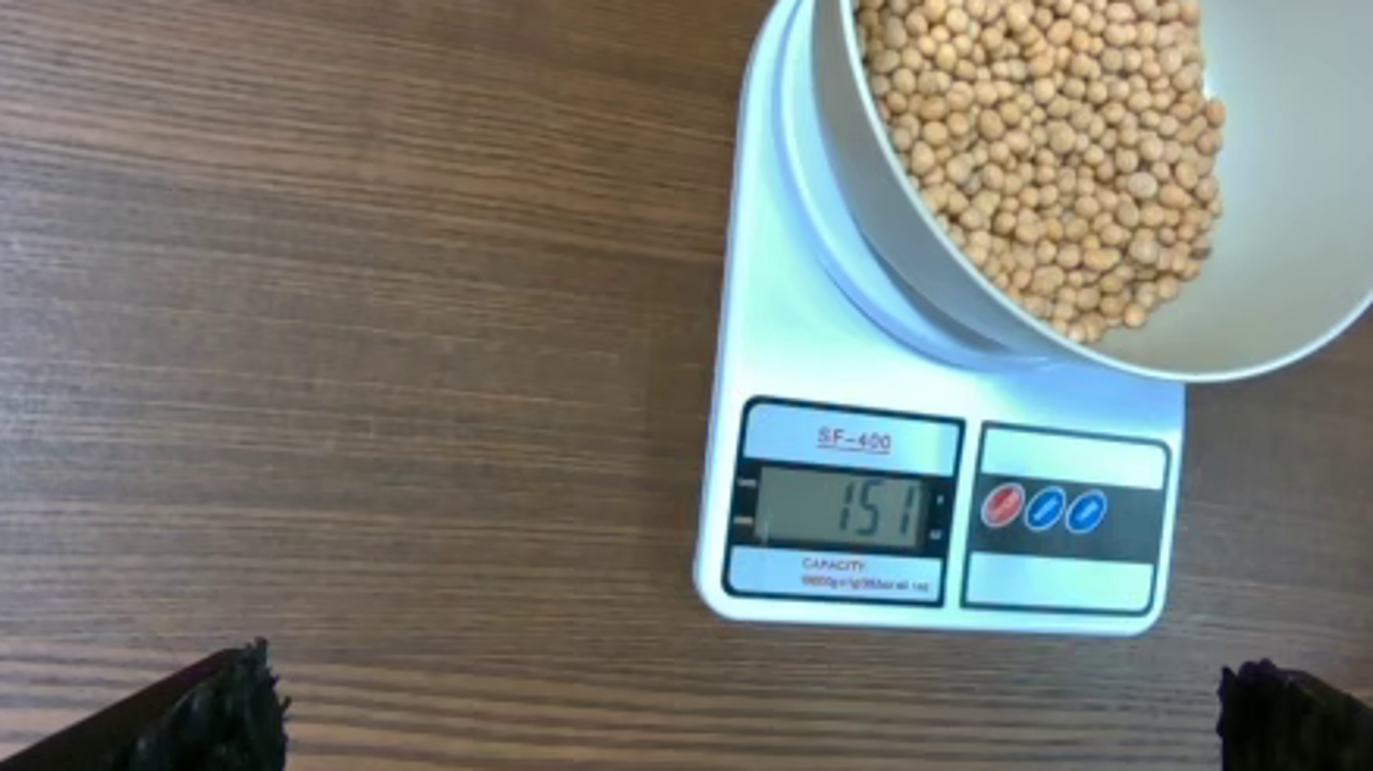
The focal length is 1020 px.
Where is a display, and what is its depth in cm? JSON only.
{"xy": [860, 509], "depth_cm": 28.9}
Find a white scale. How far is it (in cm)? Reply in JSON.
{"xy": [938, 471], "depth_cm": 29.6}
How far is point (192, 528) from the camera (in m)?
0.253
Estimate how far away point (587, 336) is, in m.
0.289
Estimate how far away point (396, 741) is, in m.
0.262
